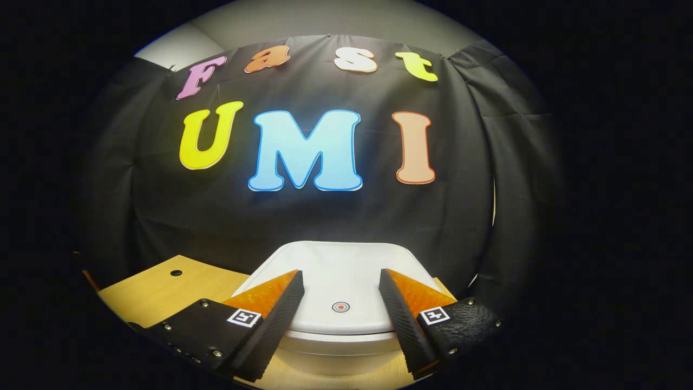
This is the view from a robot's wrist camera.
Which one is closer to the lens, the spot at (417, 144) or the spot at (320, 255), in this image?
The spot at (320, 255)
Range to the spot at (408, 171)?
About 519 mm
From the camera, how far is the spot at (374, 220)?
About 516 mm
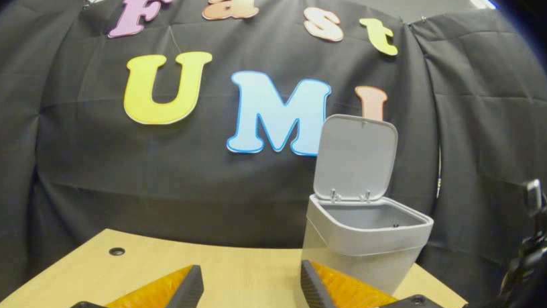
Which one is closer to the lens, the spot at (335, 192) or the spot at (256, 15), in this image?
The spot at (335, 192)
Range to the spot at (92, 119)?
About 630 mm
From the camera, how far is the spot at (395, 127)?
About 888 mm
